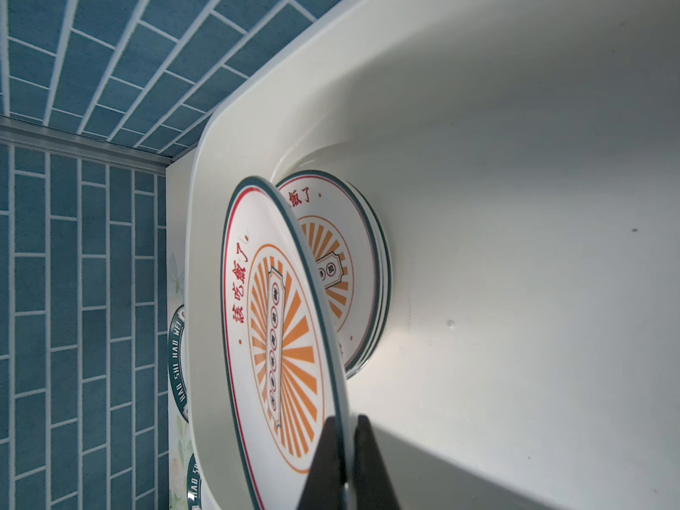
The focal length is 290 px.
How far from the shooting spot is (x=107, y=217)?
56.7 centimetres

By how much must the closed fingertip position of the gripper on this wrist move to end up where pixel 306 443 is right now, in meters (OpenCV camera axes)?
(-0.016, 0.029, 0.039)

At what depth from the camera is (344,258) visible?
0.755ft

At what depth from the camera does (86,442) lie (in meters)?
0.528

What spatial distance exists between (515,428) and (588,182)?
5.28 inches

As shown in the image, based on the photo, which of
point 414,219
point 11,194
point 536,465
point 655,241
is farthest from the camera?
point 11,194

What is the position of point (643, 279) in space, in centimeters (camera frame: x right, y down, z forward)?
(14.0, 1.1, 13.1)

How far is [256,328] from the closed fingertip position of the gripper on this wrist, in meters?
0.098

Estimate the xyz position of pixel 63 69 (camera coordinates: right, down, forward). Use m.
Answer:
(-0.328, -0.204, 0.352)

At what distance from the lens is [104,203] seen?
22.21 inches

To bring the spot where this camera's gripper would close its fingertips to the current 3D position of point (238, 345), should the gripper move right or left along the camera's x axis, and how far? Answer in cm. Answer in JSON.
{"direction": "left", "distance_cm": 7.0}

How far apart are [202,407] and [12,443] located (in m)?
0.464

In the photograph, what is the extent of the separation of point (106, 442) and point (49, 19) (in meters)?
0.635

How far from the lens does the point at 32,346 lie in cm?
48.3

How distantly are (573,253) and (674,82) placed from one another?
7.9 cm

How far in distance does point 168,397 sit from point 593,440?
2.433 ft

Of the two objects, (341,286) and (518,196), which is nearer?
(518,196)

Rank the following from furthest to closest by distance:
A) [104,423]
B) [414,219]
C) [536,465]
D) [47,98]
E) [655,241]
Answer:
[104,423]
[47,98]
[414,219]
[536,465]
[655,241]

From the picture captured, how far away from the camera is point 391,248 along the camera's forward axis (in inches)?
8.99

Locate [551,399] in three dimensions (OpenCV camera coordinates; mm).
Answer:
(116, 74, 153)

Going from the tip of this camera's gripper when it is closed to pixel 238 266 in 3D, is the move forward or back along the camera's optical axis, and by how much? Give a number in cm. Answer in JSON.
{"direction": "forward", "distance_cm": 9.5}

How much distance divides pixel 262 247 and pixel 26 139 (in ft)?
1.936

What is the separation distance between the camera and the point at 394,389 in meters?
0.225

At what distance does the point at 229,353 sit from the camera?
8.19 inches

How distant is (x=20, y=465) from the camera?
0.466 m

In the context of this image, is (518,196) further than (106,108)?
No

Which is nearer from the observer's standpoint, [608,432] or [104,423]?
[608,432]
